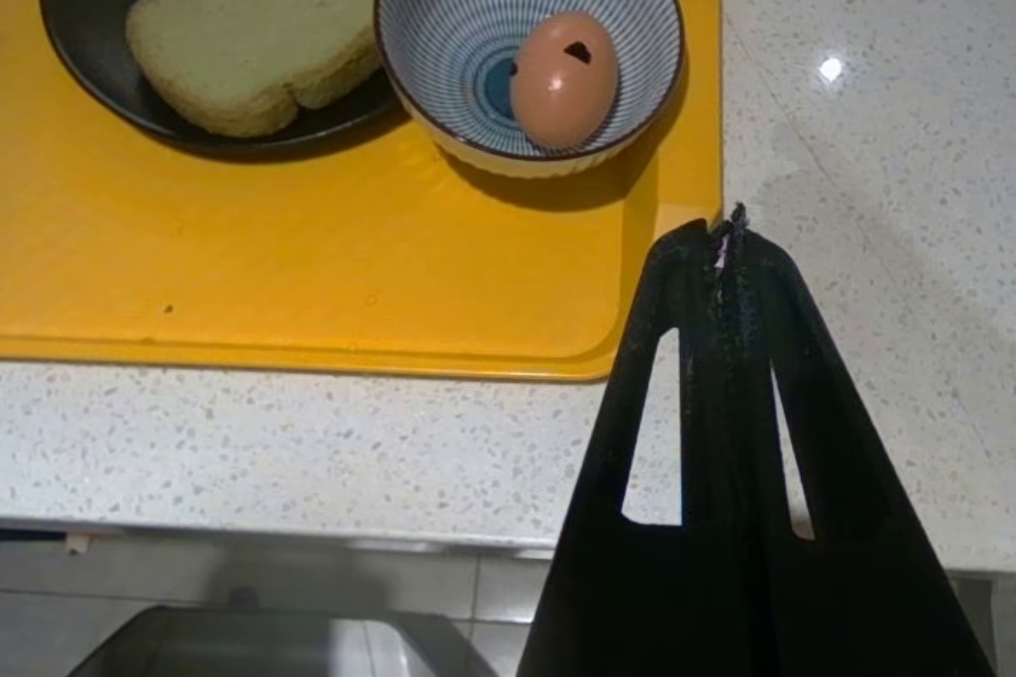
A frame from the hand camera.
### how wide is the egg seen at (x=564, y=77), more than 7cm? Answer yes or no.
No

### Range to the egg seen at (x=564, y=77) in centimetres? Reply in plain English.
The egg seen at (x=564, y=77) sits about 33.9cm away.

